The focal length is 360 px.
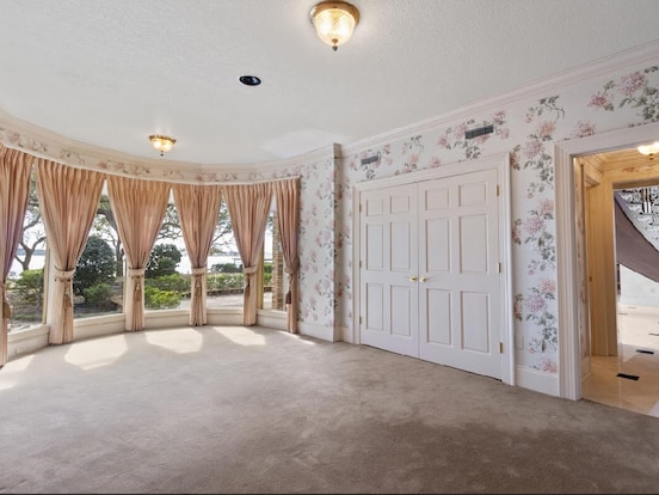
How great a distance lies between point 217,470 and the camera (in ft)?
6.61

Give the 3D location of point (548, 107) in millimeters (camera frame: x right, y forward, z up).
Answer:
(1892, 3043, 1209)

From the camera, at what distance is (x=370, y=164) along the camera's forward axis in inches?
181

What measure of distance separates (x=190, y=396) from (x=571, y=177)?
3.63 m

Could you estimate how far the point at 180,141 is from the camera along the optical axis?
477 cm

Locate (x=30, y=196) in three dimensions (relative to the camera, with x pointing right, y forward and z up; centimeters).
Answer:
(-362, 465, 62)

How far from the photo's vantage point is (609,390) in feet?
10.1

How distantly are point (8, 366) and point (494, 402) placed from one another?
4748mm

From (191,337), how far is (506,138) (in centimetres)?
460

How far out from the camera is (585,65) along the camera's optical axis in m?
2.73

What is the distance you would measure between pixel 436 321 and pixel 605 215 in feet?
8.26

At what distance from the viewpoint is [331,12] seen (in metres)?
2.16

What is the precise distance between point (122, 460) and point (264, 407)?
3.15 ft

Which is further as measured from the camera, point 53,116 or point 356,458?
point 53,116

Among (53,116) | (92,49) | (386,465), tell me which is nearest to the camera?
(386,465)

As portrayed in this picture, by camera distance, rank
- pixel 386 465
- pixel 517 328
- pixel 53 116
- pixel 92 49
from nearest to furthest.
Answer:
pixel 386 465 < pixel 92 49 < pixel 517 328 < pixel 53 116

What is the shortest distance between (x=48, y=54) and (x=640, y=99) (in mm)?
4371

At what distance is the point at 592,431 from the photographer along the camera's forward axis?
2327mm

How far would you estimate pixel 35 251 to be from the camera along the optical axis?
4773 mm

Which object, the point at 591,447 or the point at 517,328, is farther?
the point at 517,328

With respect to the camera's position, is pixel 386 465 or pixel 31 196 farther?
pixel 31 196

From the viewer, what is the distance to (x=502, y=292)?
3.31 meters

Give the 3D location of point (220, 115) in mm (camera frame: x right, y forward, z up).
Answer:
(-1128, 3872, 1374)
